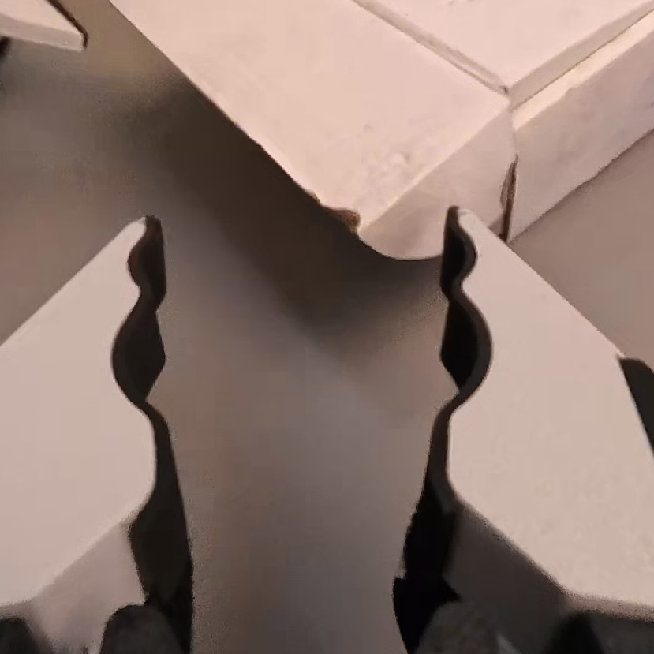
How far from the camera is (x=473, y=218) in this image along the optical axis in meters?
0.13

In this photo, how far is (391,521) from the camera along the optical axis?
0.577 ft

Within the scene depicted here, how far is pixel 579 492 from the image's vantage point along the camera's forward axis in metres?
0.07

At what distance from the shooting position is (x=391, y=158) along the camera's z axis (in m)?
0.15

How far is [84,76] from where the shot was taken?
0.944 ft

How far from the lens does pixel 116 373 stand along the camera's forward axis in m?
0.09
